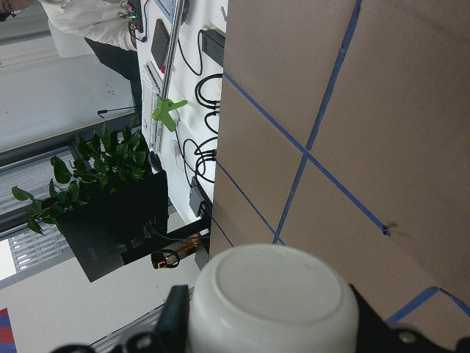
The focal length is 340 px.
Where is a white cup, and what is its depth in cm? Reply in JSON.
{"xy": [266, 298], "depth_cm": 11.2}
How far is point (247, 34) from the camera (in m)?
0.533
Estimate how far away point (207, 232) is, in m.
1.230
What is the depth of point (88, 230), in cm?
97.4
